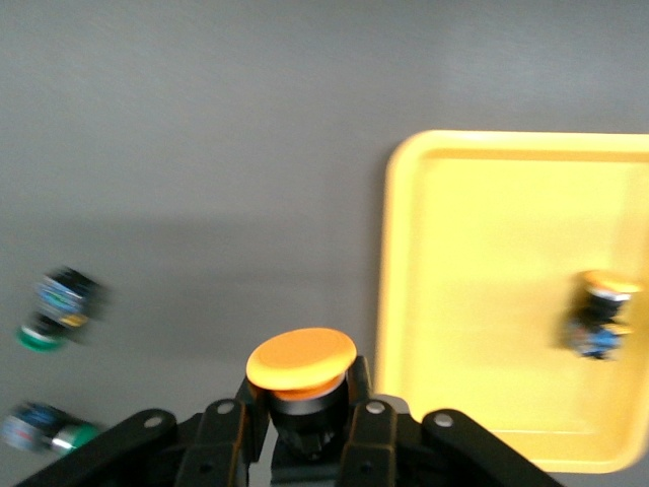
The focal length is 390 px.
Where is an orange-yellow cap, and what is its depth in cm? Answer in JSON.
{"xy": [602, 279], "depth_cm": 35.2}
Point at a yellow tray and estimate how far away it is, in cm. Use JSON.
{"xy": [499, 217], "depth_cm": 35.5}
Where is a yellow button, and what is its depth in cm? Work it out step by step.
Location: (302, 359)
Edges: (248, 362), (355, 356)
Span in pixels = √((355 - 248)² + (362 - 356)²) = 107 px
Actual span ≈ 3.8 cm
Depth = focal length · actual span / span in pixels = 390 · 3.8 / 107 = 13.9 cm
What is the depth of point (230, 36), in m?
0.325
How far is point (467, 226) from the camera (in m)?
0.358
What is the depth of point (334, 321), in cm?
39.5
